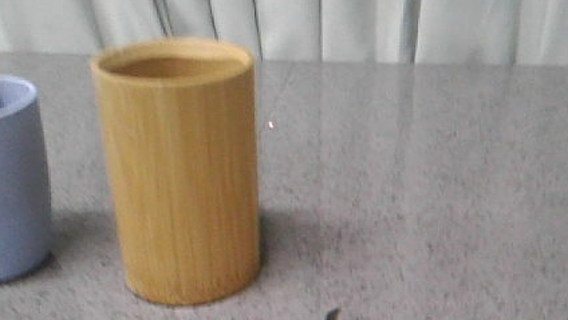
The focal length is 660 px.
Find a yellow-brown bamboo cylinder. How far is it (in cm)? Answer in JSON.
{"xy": [177, 97], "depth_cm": 30.6}
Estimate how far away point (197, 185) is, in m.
0.329
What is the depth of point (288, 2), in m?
0.744
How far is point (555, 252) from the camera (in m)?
0.408
